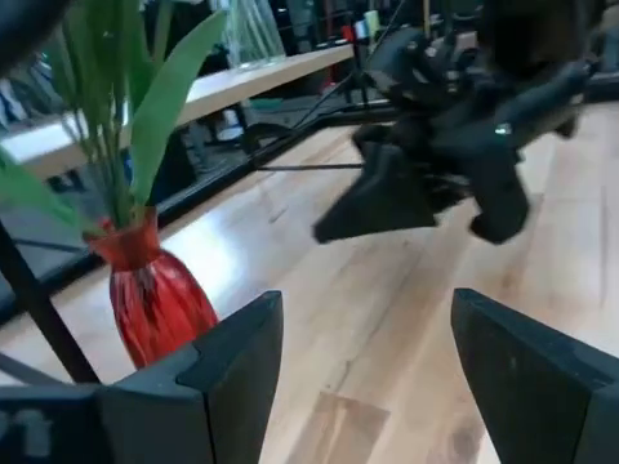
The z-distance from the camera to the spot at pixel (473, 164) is 20 cm.
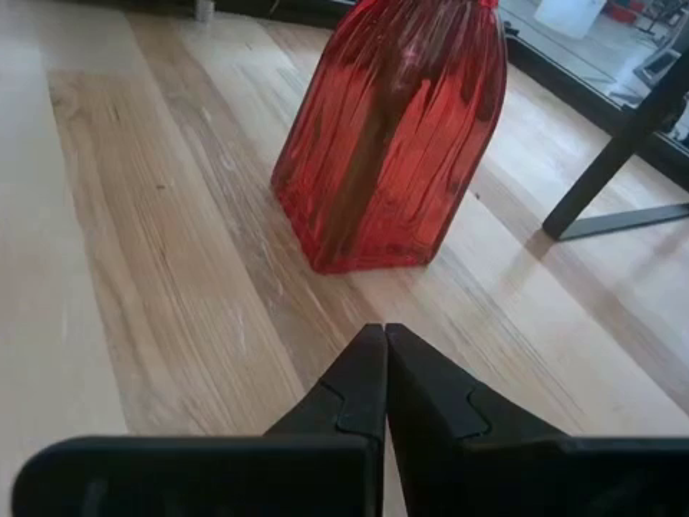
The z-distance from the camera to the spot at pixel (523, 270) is 20 cm.
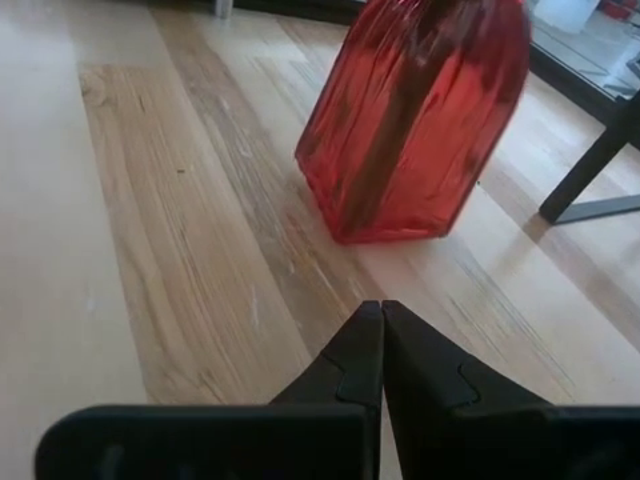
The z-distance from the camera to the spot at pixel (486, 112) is 14 cm.
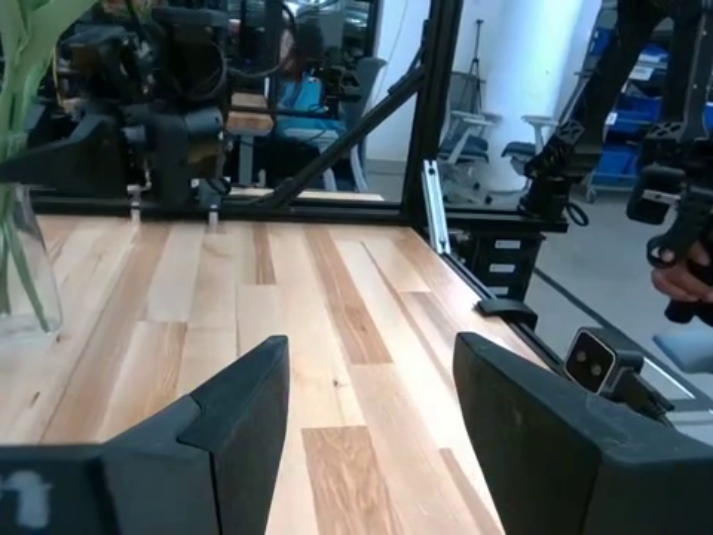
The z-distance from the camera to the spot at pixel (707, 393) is 195 cm.
